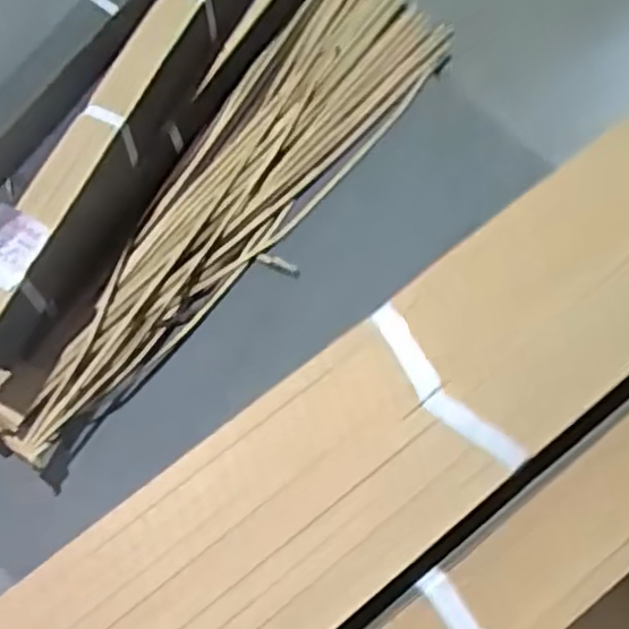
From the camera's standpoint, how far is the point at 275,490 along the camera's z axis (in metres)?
0.55

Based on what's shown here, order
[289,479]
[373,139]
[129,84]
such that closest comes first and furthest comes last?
[289,479] < [129,84] < [373,139]

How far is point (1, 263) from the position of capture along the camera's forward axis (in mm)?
986

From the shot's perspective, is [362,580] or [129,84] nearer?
[362,580]

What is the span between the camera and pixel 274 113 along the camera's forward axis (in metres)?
1.29

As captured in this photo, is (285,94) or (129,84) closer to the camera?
(129,84)

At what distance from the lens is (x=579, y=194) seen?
0.66 metres

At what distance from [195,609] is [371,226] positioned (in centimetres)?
81.6

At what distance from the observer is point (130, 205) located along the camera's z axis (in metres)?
1.13

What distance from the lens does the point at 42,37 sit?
4.282 ft

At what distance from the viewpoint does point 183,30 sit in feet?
3.92

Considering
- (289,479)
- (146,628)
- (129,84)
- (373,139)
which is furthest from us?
(373,139)

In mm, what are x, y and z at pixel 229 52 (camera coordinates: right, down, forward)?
(-139, -411, 1290)

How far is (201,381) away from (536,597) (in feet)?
2.37

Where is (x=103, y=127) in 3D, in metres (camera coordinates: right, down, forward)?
(-0.303, -0.256, 1.111)

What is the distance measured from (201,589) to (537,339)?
33.5 centimetres

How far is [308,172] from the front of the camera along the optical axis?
49.21 inches

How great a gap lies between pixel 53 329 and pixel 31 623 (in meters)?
0.61

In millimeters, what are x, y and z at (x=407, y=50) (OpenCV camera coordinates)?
(163, -446, 1391)

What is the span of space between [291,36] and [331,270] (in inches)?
17.11

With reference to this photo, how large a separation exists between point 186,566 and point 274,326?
64.4cm

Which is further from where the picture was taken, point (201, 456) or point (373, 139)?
point (373, 139)

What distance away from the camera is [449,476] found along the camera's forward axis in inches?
21.09
